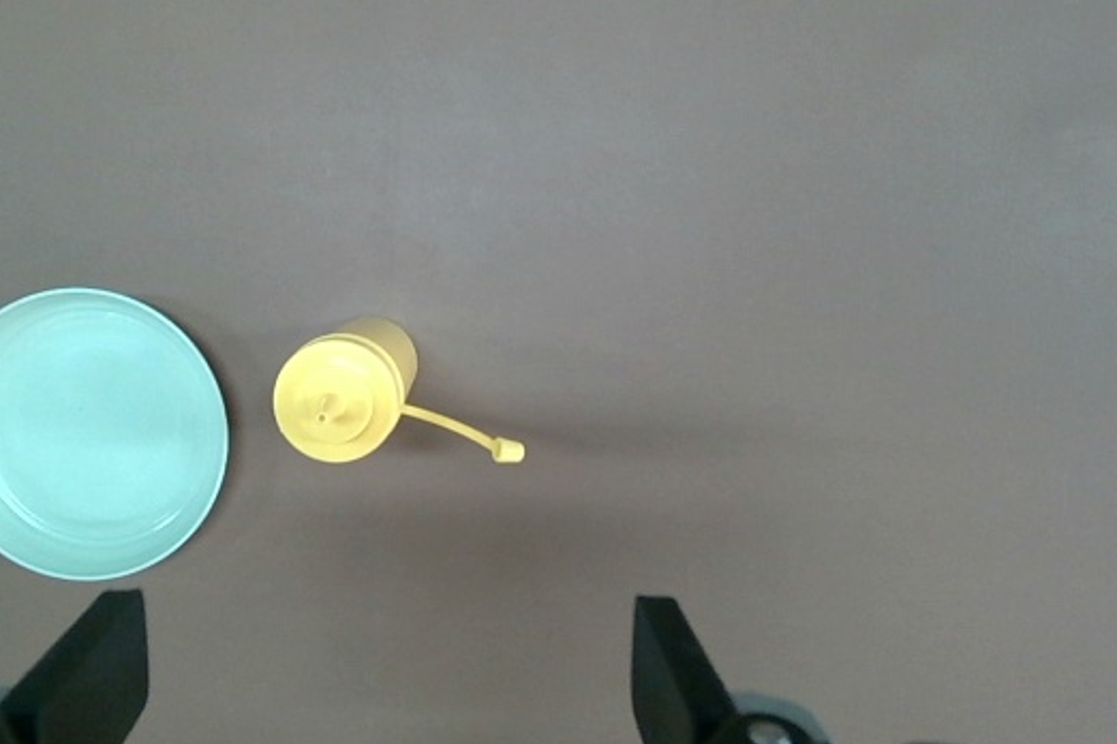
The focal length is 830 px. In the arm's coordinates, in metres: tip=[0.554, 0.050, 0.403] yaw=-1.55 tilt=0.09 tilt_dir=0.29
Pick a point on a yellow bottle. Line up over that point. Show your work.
Yellow bottle: at (341, 396)
Spot straight below the gripper: (439, 414)
Gap right in the image: about -0.046 m
Gap up in the image: about 0.014 m
Image right, in the arm's axes = (cos(yaw), sin(yaw)) = (cos(-1.55), sin(-1.55)) = (0.021, -1.000)
Image up, in the arm's axes = (-sin(yaw), cos(yaw)) = (1.000, 0.021)
Move = gap right * image right + gap up * image up = -0.046 * (0.021, -1.000) + 0.014 * (1.000, 0.021) = (0.013, 0.046) m
Goal = tip + move = (0.554, 0.050) + (0.013, 0.046) = (0.567, 0.096) m
Distance to move = sqrt(0.013^2 + 0.046^2) = 0.048 m
Lined up before moving (within 0.02 m)? 0.048 >= 0.02, so no
